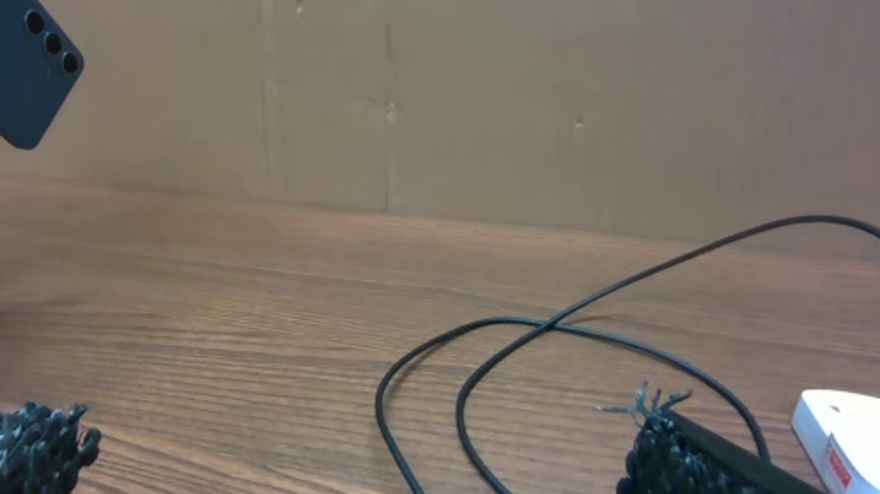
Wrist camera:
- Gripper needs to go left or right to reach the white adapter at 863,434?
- right
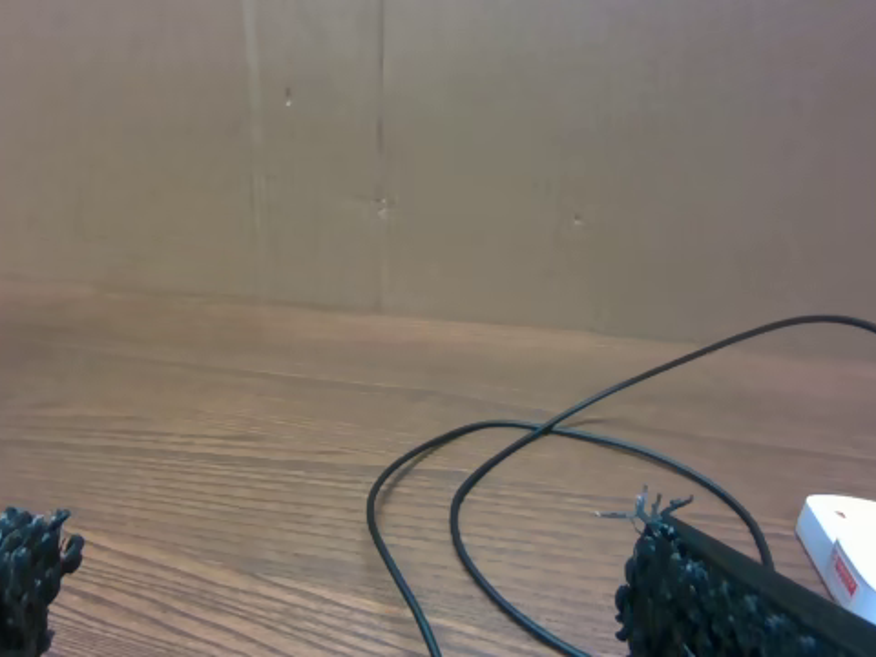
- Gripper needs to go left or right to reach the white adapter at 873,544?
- right
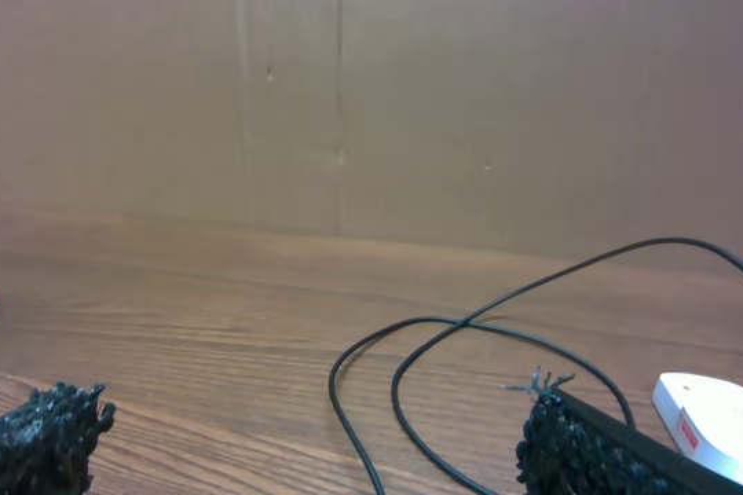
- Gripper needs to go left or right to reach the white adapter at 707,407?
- right
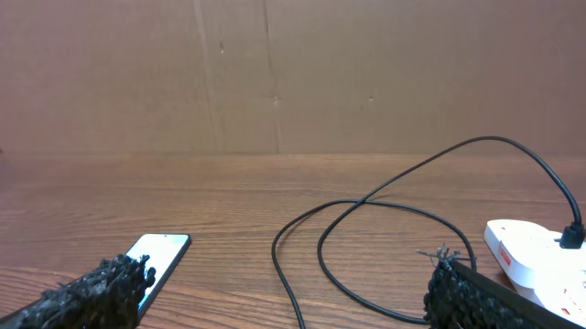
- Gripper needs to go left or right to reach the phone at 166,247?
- left
